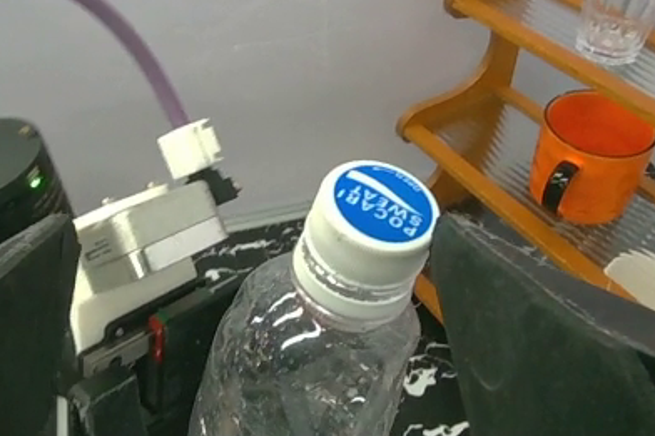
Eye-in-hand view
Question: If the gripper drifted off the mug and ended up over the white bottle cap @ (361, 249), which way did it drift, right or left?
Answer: left

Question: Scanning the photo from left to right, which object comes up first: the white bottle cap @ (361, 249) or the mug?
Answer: the white bottle cap

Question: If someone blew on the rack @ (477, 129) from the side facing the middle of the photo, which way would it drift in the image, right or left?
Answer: right

